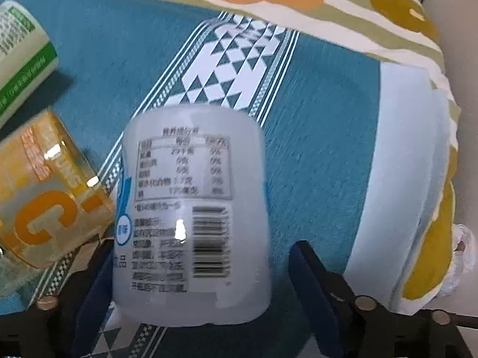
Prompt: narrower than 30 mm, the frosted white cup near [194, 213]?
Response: nope

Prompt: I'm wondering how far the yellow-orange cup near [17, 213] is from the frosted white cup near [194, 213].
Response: 63 mm

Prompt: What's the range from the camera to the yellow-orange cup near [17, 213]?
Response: 85 mm

